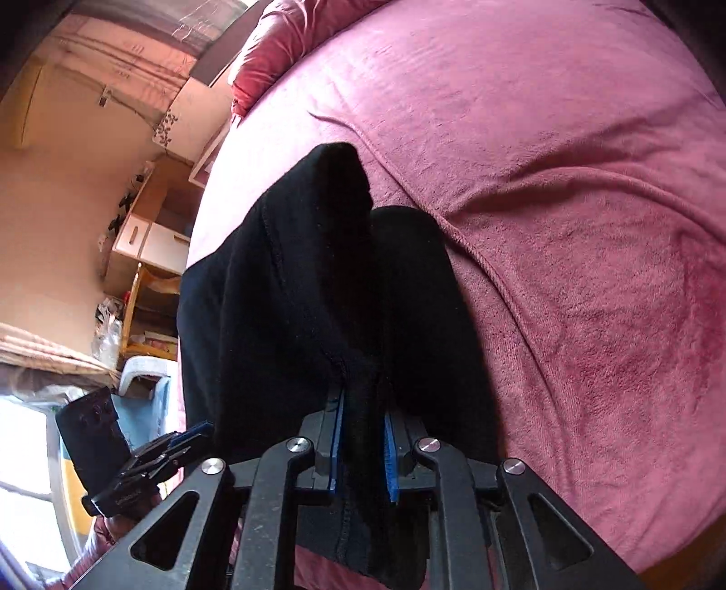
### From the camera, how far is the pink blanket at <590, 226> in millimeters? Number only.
110

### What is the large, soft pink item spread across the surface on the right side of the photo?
A pink blanket

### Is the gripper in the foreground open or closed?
The gripper is nearly closed, with dark fabric between its jaws.

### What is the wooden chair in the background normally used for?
Sitting on

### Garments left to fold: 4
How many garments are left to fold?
4 garments

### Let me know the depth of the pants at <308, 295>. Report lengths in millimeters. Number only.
110

